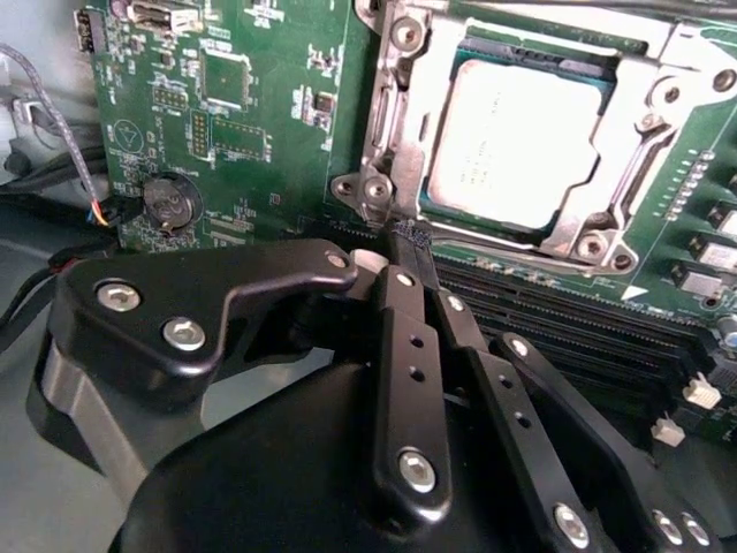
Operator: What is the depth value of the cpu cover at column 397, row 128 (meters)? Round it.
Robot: 0.14 m
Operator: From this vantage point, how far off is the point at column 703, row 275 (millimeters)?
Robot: 136 mm
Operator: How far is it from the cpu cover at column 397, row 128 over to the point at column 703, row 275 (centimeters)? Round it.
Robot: 10 cm
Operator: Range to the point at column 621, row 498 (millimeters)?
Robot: 84 mm
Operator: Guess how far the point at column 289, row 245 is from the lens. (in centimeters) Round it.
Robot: 11 cm
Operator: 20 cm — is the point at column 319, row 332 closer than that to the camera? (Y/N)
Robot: Y
